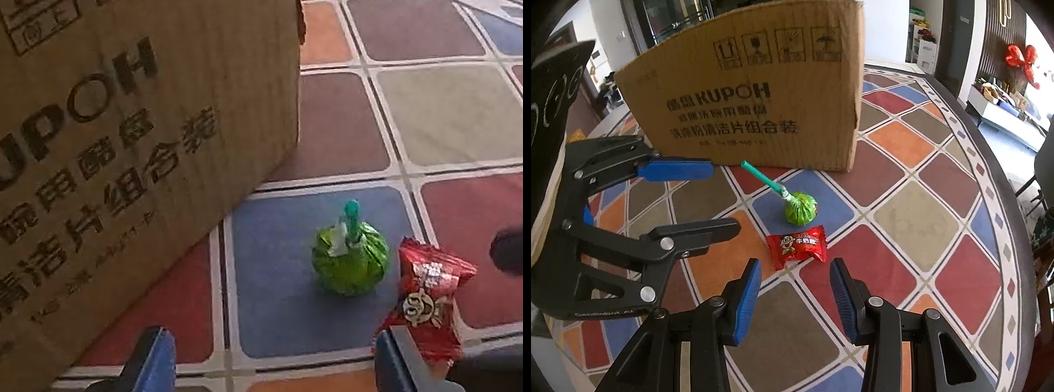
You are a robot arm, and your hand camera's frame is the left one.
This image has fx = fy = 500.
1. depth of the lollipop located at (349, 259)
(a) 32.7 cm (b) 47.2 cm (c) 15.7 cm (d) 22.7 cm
c
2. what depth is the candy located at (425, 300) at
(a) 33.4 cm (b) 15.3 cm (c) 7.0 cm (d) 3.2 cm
b
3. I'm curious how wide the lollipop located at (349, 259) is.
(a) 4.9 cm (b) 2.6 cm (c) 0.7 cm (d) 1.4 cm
b
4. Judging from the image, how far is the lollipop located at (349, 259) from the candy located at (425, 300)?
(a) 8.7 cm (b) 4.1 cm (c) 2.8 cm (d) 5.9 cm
c
